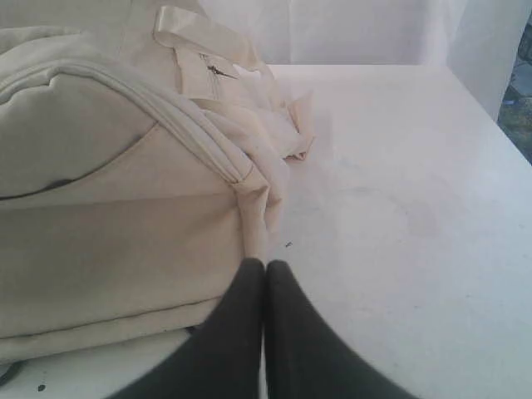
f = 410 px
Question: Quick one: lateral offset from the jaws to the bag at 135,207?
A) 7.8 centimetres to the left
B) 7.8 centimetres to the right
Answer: A

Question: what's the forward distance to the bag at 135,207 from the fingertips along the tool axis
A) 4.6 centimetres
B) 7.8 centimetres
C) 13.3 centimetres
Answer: C

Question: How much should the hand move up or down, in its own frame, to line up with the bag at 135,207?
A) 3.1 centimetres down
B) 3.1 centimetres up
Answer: A

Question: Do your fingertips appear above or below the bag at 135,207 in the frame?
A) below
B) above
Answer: A

